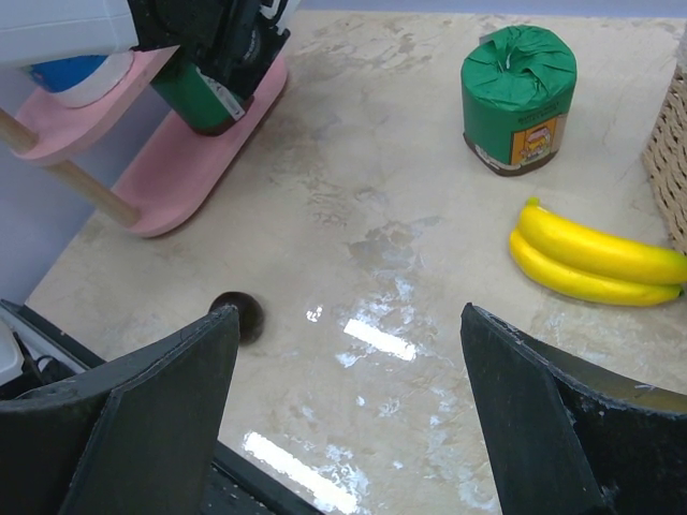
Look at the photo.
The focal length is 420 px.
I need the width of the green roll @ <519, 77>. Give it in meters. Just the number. 0.107
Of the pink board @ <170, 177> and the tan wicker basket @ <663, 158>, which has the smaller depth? tan wicker basket
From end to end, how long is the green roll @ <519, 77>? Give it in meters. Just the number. 0.154
